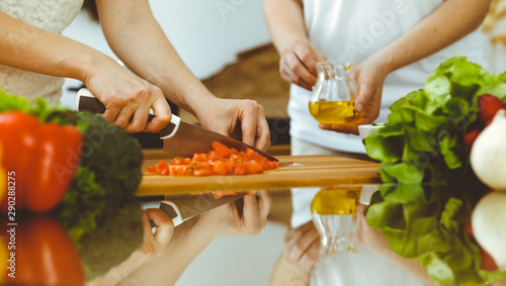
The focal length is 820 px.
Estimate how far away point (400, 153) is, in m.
1.048
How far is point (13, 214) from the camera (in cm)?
79.8
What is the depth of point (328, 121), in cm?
127.3
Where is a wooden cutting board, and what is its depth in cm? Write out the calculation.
Location: (268, 178)
Opposite edges: (141, 184), (375, 170)
Span in the image = √((375 - 141)² + (184 - 170)²) = 234 px
Actual span ≈ 30.2 cm
Depth = focal length × actual span / span in the image = 820 × 30.2 / 234 = 105.8 cm
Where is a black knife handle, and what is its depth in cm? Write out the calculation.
Location: (100, 109)
Opposite edges: (76, 98), (176, 129)
Span in the image = √((176 - 76)² + (129 - 98)²) = 105 px
Actual span ≈ 14.0 cm
Depth = focal length × actual span / span in the image = 820 × 14.0 / 105 = 109.3 cm
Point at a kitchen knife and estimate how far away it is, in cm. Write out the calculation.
Location: (173, 132)
Opposite edges: (76, 100), (276, 159)
Span in the image = √((276 - 76)² + (159 - 100)²) = 209 px
Actual span ≈ 29.5 cm
Depth = focal length × actual span / span in the image = 820 × 29.5 / 209 = 115.7 cm
